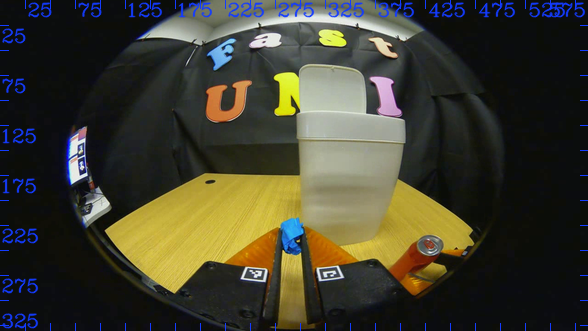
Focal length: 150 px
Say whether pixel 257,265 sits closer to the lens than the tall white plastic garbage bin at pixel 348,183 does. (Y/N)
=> Y
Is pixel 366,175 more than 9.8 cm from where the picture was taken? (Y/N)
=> Y
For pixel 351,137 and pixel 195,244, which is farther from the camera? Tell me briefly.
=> Of the two, pixel 351,137 and pixel 195,244, the farther is pixel 195,244.
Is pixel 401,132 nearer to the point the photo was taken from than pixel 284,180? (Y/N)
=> Y
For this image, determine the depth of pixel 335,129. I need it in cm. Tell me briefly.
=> Pixel 335,129 lies at roughly 16.7 cm from the camera.
